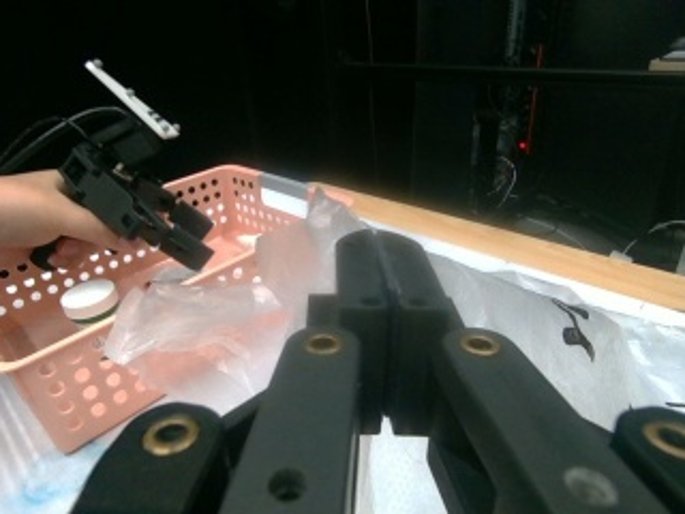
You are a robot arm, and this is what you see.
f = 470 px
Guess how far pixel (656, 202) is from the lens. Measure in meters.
It's about 1.514 meters away.

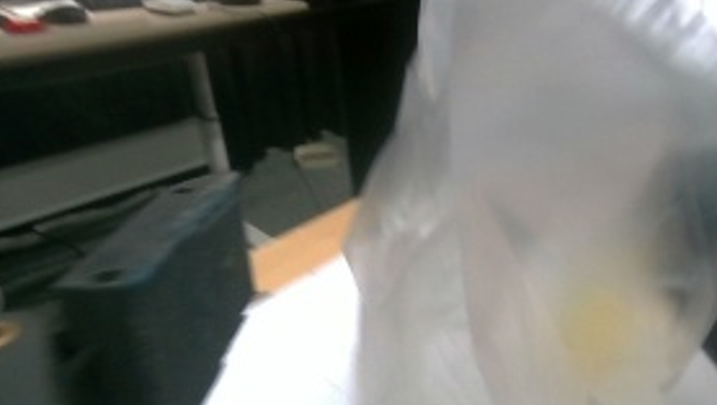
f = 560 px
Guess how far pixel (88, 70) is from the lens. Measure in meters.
It's about 1.092 meters away.

